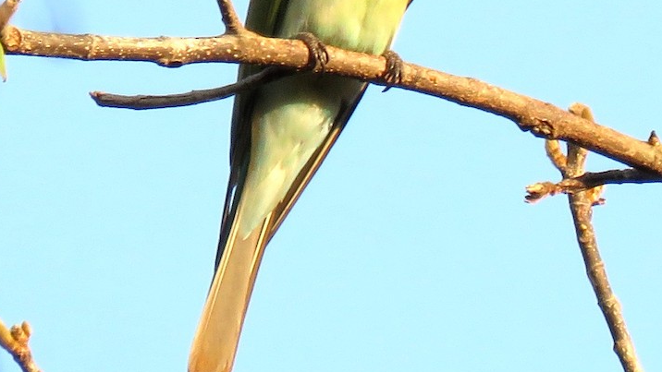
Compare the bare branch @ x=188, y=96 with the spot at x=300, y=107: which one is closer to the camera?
bare branch @ x=188, y=96
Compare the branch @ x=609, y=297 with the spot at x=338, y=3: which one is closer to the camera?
branch @ x=609, y=297
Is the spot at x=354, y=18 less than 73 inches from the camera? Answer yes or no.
Yes
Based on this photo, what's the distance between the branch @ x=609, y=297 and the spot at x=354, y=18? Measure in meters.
0.265
